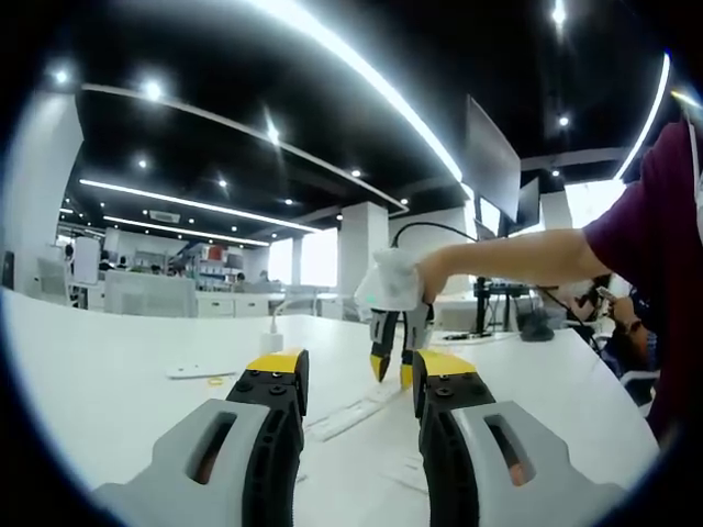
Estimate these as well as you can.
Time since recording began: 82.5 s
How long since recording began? It has been 82.5 s since recording began.
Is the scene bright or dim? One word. Bright
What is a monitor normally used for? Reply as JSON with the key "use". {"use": "displaying images from a computer"}
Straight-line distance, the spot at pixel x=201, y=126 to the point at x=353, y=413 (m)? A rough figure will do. 3.4 m
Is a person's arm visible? Yes, on the right.
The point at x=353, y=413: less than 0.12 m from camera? no
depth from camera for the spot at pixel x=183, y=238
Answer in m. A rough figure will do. 5.2 m
